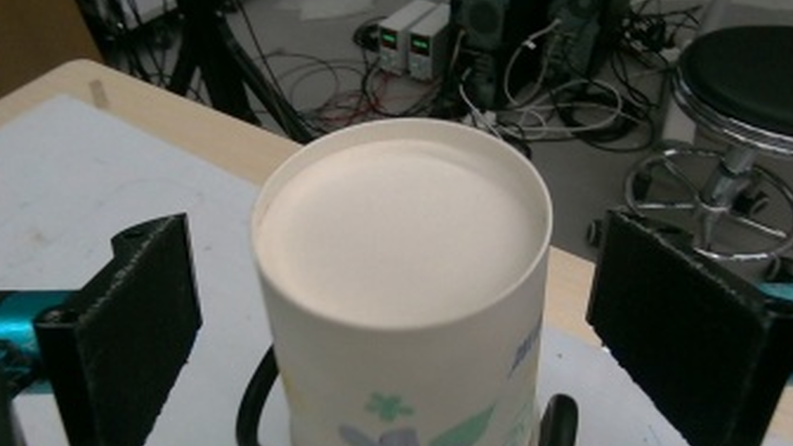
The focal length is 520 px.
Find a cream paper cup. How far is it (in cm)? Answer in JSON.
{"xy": [404, 208], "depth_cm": 10.1}
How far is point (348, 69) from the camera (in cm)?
175.7
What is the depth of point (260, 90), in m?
1.283
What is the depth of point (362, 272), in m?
0.091
